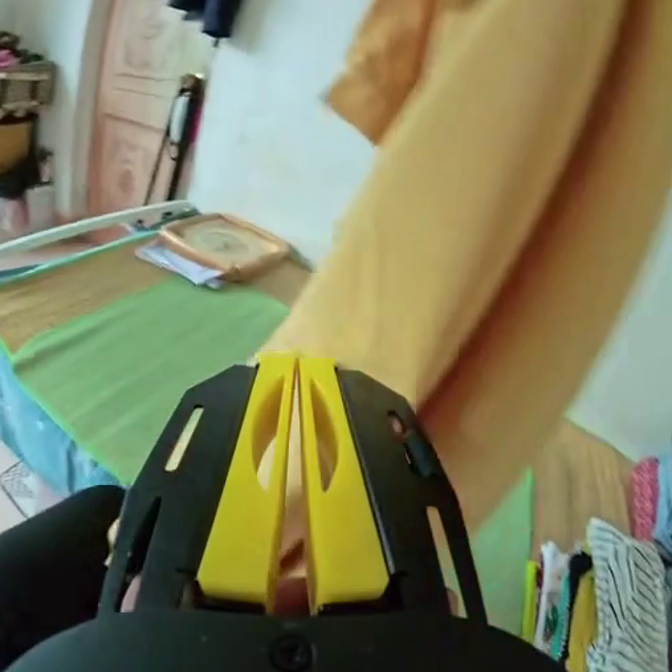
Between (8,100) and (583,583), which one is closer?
(583,583)

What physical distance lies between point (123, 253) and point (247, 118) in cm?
85.3

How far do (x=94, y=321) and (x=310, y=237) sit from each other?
3.416ft

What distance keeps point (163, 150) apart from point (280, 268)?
1.055 meters

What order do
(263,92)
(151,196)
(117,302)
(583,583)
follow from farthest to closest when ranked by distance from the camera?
(151,196)
(263,92)
(117,302)
(583,583)

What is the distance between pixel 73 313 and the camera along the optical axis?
3.265 feet

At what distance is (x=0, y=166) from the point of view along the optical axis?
209.7 cm

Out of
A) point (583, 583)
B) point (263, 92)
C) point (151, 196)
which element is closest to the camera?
point (583, 583)

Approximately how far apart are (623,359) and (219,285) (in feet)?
5.498

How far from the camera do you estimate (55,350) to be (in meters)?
0.852

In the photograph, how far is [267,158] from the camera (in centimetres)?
163.4

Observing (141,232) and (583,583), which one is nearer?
(583,583)

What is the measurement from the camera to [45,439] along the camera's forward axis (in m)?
0.748

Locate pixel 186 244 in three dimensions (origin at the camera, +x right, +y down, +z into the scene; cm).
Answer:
(-60.8, -38.8, 143.0)

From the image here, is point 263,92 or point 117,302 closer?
point 117,302

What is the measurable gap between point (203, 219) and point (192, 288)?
0.559 metres

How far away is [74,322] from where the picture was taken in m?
0.968

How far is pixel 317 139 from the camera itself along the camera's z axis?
4.964 feet

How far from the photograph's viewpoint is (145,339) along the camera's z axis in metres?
1.022

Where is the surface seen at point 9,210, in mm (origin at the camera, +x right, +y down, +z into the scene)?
(-2575, -1103, 2180)

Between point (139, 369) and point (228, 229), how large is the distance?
3.345ft

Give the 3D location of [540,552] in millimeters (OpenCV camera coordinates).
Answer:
(601, 590, 862)

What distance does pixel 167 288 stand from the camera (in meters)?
1.282
